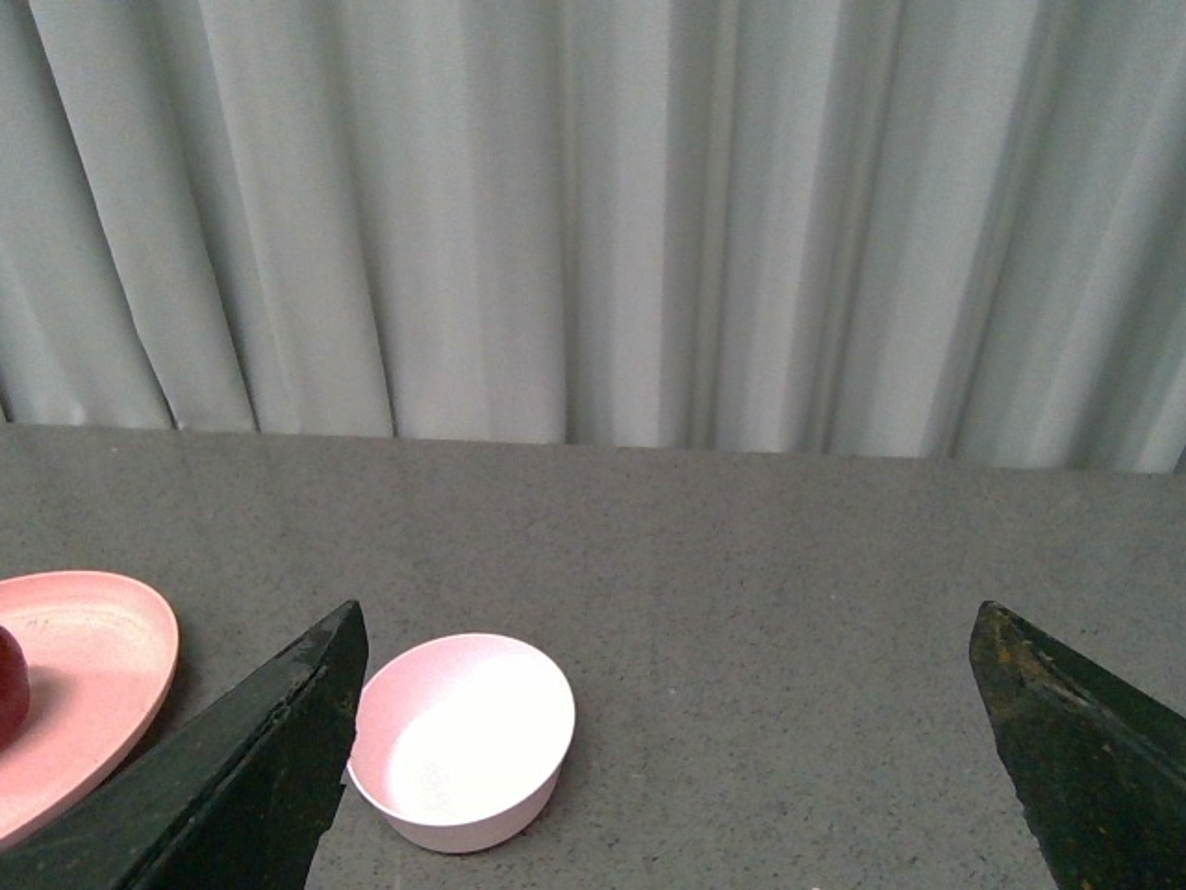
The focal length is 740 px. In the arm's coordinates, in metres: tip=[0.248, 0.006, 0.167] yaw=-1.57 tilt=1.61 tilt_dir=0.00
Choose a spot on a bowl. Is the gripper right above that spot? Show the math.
Bowl: pixel (467, 722)
Going straight down, the gripper lands: below the picture
Error right in the picture ~ -0.092 m
Error up in the picture ~ 0.238 m
Picture right, in the arm's axes = (cos(yaw), sin(yaw)) = (cos(-1.57), sin(-1.57)) = (0.001, -1.000)
Picture up, in the arm's axes = (-sin(yaw), cos(yaw)) = (1.000, 0.001)
Move = error right * picture right + error up * picture up = -0.092 * (0.001, -1.000) + 0.238 * (1.000, 0.001) = (0.238, 0.092) m
Goal = tip + move = (0.248, 0.006) + (0.238, 0.092) = (0.486, 0.098) m
Length of the move = sqrt(0.238**2 + 0.092**2) = 0.255 m
Lined up (within 0.02 m)? 0.255 >= 0.02, so no
